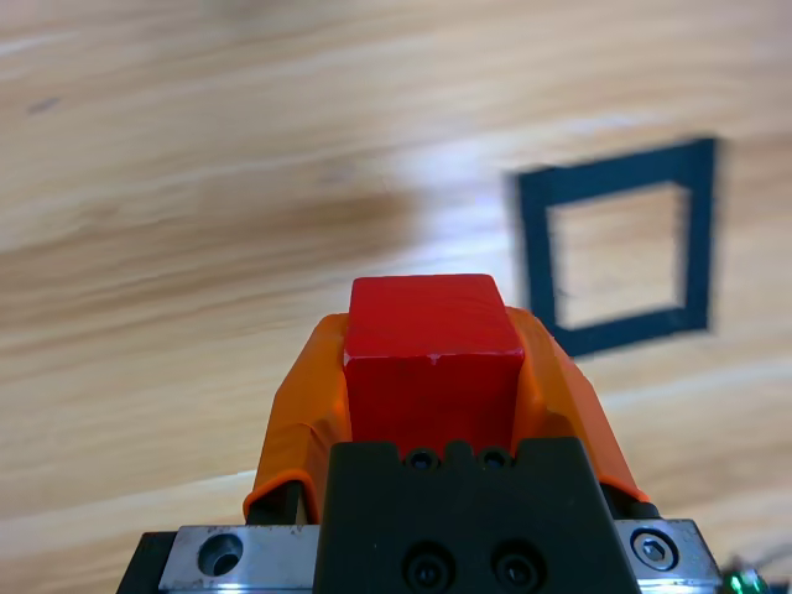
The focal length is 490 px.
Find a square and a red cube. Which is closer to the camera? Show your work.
Square: at (619, 246), depth: about 23.7 cm
Red cube: at (428, 359), depth: about 10.7 cm
Comparison: 10.7 < 23.7
Closer to the camera: red cube
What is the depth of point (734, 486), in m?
0.296
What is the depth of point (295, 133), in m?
0.208
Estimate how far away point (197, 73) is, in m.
0.197
